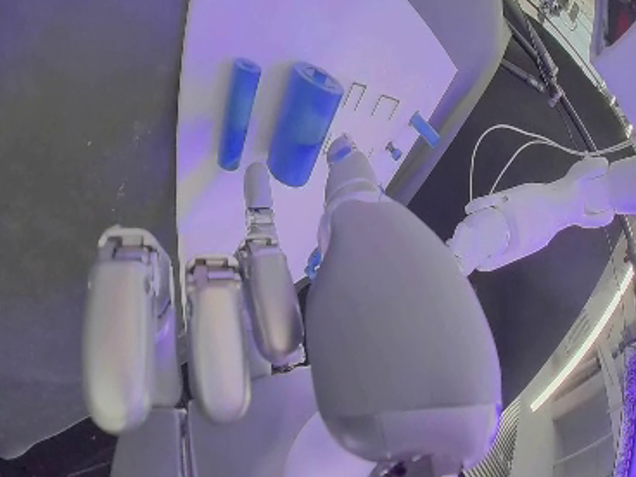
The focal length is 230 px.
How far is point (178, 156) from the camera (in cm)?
11.6
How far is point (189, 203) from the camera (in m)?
0.144
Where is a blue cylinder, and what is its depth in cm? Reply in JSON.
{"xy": [311, 99], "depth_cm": 11.7}
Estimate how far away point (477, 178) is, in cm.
62.4
